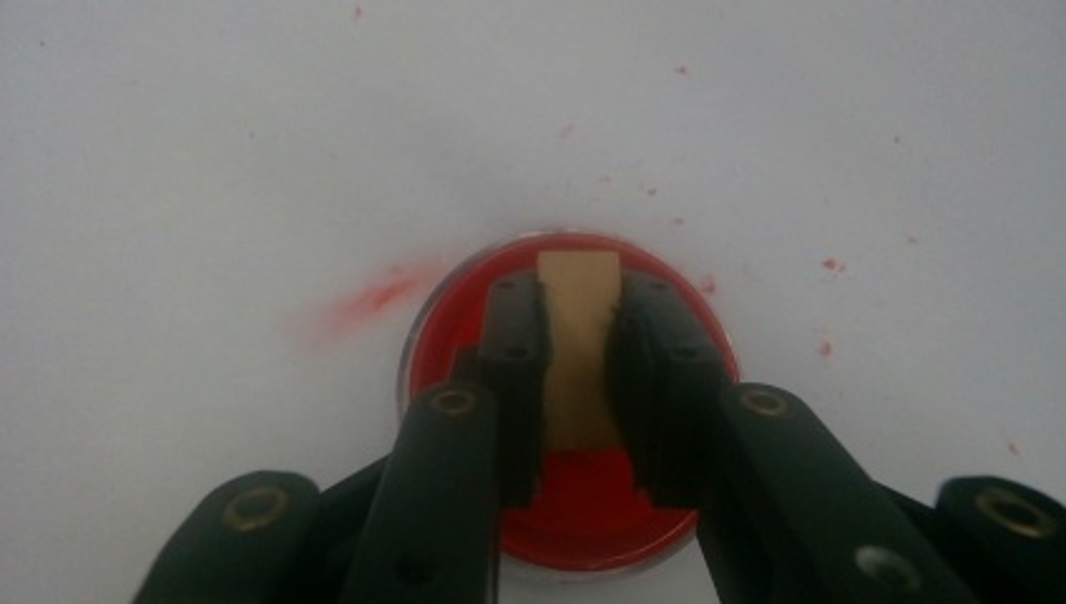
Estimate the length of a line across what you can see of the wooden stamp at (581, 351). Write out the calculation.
Real size: about 3.6 cm
Endpoints: (577, 253), (585, 449)
Size in pixels = sqrt((585 - 577)^2 + (449 - 253)^2) = 196 px
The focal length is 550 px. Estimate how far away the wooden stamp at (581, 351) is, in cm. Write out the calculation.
Distance = focal length * real size / size in pixels = 550 * 3.6 / 196 = 10.1 cm
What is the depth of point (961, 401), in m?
0.152
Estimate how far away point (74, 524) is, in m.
0.116
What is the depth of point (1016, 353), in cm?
15.9
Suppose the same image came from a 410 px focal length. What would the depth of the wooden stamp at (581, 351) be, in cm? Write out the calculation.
Distance = focal length * real size / size in pixels = 410 * 3.6 / 196 = 7.5 cm
